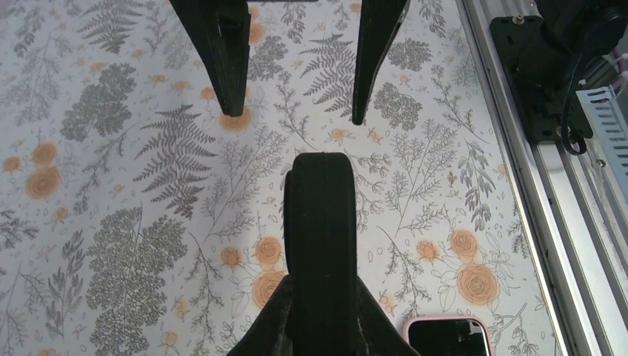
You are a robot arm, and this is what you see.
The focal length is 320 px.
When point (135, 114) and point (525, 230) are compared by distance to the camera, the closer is point (525, 230).
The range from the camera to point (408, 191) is 35.7 cm.
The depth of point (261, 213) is 35.3 cm.
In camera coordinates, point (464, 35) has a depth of 44.9 cm.
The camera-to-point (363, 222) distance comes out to 34.5 cm.
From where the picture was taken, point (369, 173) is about 36.7 cm away.
